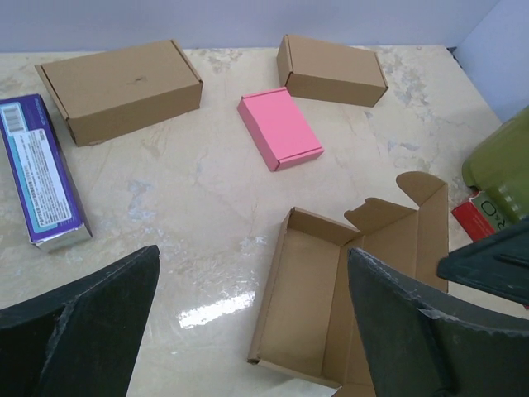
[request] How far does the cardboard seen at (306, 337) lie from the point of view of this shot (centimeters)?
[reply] approximately 38.5 cm
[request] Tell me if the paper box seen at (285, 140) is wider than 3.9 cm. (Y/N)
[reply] Y
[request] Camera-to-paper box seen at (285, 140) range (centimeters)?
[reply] approximately 47.7 cm
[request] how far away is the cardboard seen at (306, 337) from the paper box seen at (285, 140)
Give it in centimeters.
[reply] approximately 27.0 cm
